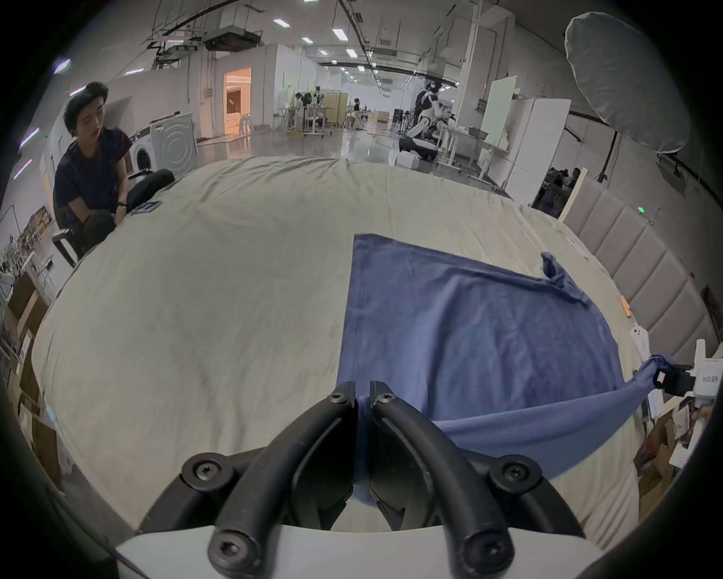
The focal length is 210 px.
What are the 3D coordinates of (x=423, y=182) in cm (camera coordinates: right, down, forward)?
(23.0, -39.8, 70.9)

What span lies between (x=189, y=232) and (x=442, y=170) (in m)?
3.67

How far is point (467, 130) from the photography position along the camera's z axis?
8.931ft

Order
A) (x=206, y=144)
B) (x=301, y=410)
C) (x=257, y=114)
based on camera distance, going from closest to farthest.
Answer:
1. (x=301, y=410)
2. (x=206, y=144)
3. (x=257, y=114)

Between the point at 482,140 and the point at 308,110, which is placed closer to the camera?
the point at 482,140

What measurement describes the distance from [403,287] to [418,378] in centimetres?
13.5

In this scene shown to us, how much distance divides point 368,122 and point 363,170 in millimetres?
6512

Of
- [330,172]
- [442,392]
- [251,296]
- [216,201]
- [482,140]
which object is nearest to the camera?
[442,392]

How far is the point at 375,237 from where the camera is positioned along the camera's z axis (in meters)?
0.39

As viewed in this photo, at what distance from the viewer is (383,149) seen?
12.051ft

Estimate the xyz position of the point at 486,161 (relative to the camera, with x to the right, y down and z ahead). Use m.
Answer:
(2.352, -2.419, 3.123)

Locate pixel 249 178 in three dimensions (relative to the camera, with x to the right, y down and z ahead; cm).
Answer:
(-36.4, -36.2, 57.5)

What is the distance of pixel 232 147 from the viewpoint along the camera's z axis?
344.1 centimetres

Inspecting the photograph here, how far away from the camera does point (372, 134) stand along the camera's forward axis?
15.842ft

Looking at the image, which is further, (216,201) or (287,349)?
(216,201)

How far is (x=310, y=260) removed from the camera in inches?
12.94

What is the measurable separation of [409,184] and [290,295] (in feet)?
1.94

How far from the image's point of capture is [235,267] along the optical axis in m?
0.30

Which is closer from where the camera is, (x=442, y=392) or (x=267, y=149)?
(x=442, y=392)

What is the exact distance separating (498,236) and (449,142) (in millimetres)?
4406

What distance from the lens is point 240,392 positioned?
0.18m

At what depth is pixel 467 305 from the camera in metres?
0.30

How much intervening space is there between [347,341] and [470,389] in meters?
0.16
